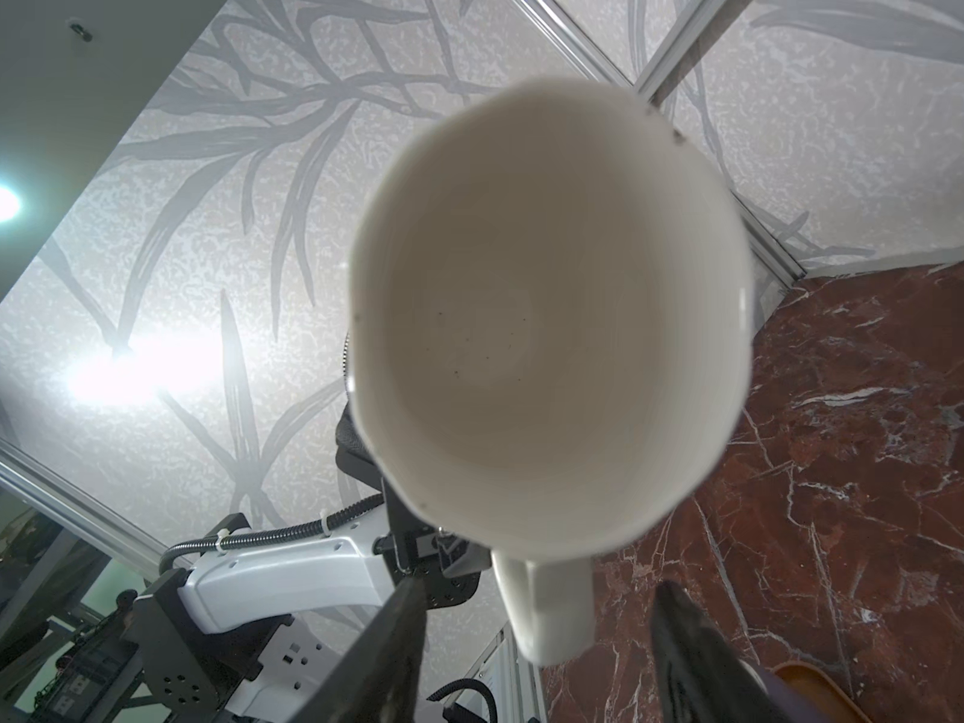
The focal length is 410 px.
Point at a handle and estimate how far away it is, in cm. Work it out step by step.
Position in the image: (544, 614)
Endpoints: (507, 610), (594, 606)
Apparent size = sqrt((594 - 507)^2 + (610 - 606)^2) = 87 px
Real size: about 2.0 cm
Distance from the camera = focal length * real size / apparent size = 410 * 2.0 / 87 = 9.4 cm
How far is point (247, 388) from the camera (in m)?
0.661
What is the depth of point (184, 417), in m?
0.654
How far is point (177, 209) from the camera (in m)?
0.618
